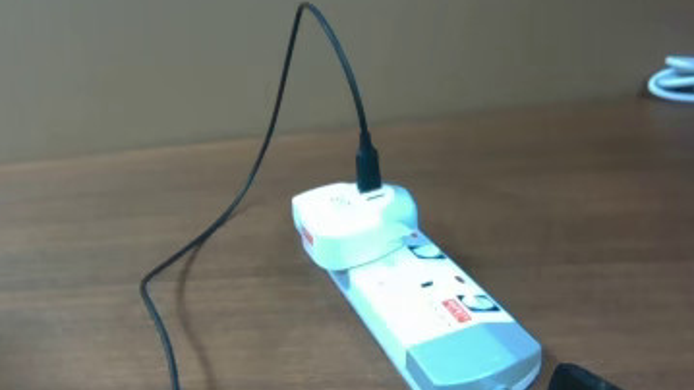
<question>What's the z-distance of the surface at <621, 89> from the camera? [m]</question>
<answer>Around 0.640 m.</answer>
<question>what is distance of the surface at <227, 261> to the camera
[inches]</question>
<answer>Close to 17.3 in.</answer>
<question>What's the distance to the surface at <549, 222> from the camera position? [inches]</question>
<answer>18.0 in, roughly.</answer>
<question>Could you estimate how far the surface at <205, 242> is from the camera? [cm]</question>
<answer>Its depth is about 46.4 cm.</answer>
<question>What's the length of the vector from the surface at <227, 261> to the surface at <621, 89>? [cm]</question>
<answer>About 42.3 cm apart.</answer>
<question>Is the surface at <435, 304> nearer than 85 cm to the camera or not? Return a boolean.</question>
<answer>True</answer>
